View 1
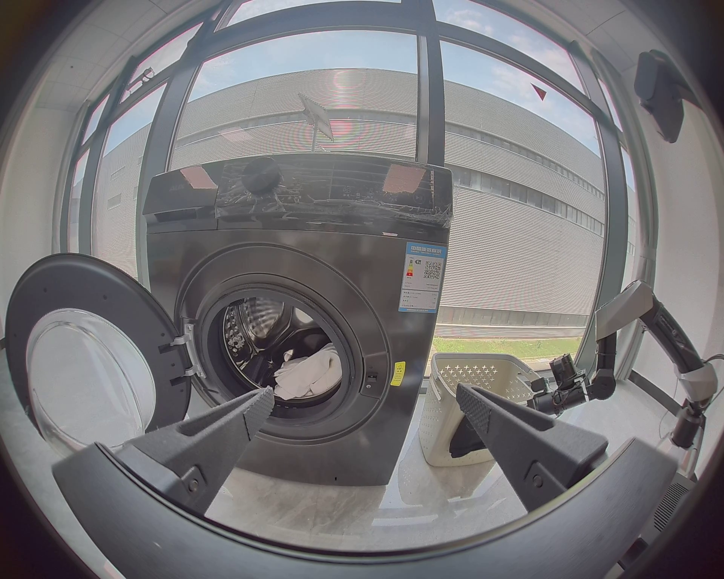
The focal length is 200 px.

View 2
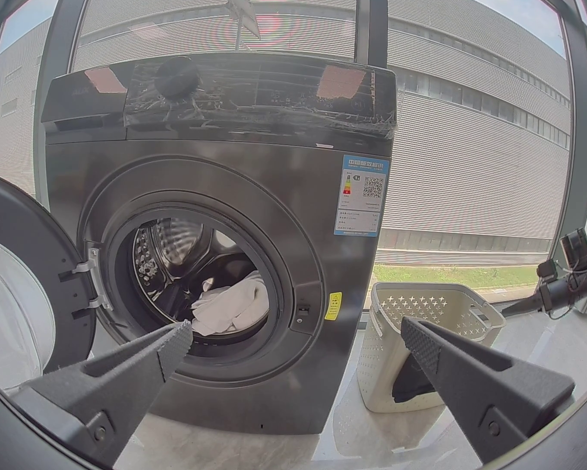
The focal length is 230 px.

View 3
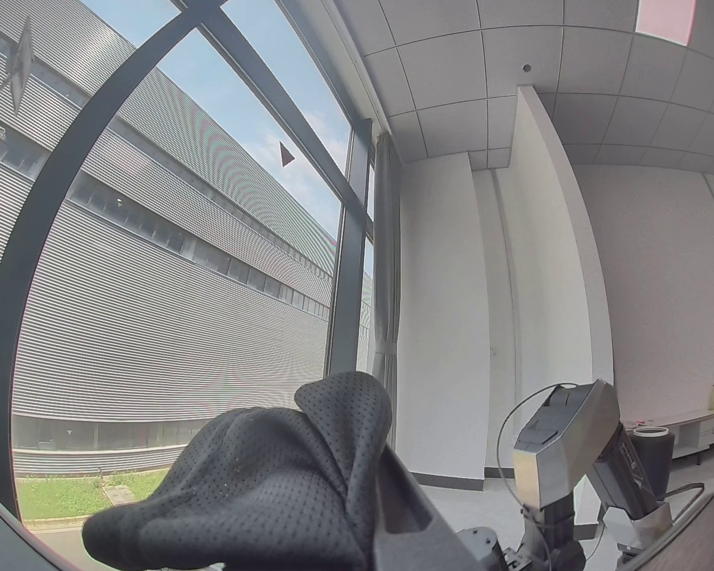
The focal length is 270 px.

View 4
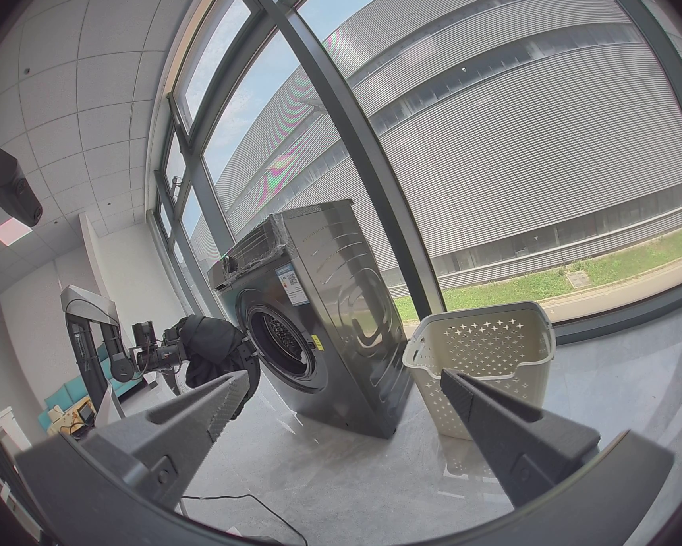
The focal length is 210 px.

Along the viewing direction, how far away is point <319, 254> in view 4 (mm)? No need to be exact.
576 millimetres

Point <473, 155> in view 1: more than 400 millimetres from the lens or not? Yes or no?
Yes

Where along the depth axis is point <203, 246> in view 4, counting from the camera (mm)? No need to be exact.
2359 millimetres

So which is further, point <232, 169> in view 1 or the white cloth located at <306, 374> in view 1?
The white cloth located at <306, 374> in view 1

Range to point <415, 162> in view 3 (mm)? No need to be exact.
2563 millimetres

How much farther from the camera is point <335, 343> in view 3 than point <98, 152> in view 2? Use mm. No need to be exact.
1210 millimetres

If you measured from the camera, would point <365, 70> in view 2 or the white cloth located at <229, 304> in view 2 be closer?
Point <365, 70> in view 2

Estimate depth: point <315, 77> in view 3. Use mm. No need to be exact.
1566 millimetres

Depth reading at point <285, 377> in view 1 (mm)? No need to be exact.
462 millimetres

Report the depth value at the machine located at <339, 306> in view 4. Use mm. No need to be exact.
587 millimetres

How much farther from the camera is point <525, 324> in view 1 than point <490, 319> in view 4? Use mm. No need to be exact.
357 millimetres

